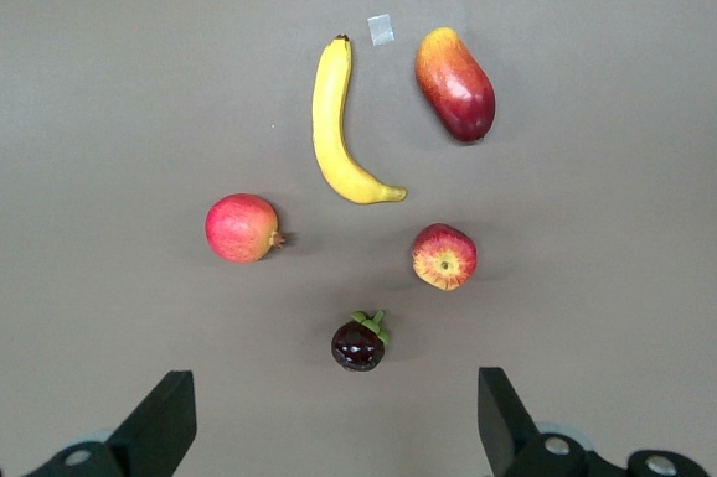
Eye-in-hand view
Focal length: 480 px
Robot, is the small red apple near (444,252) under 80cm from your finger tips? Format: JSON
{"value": true}
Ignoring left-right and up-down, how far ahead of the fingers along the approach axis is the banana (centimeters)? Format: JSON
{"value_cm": 37.2}
